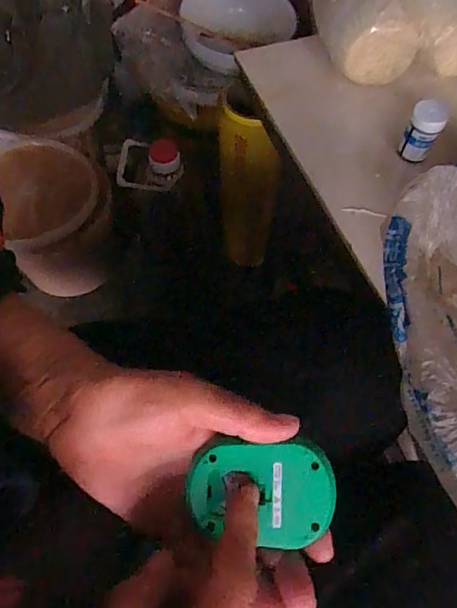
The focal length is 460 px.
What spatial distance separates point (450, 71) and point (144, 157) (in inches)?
16.92

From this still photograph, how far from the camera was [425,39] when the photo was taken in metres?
0.428

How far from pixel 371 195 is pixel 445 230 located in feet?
0.993

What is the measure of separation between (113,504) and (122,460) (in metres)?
0.027

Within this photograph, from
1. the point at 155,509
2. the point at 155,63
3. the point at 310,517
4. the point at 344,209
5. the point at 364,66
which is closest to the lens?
the point at 310,517

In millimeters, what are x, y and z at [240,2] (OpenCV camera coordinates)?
(20, -498, 714)

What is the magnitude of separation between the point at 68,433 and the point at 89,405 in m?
0.019

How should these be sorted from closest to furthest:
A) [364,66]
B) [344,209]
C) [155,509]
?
1. [155,509]
2. [364,66]
3. [344,209]

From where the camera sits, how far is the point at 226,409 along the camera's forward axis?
239 millimetres

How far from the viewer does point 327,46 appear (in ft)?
1.506

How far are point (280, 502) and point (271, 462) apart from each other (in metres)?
0.019

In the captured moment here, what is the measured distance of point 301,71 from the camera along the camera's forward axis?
0.477 m

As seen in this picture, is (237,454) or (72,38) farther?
(72,38)

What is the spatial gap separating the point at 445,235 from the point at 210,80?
500 mm

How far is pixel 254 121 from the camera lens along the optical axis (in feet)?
1.796

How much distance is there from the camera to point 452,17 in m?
0.415

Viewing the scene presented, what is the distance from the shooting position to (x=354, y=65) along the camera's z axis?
458 millimetres

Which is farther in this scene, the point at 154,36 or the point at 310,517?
the point at 154,36

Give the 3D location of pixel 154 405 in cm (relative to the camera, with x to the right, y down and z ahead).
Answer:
(-3.6, 4.9, 23.8)

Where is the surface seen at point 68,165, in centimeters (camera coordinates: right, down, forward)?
(-27.3, -23.7, 77.9)

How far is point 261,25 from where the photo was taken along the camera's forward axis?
0.747 metres

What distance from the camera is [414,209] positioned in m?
0.301
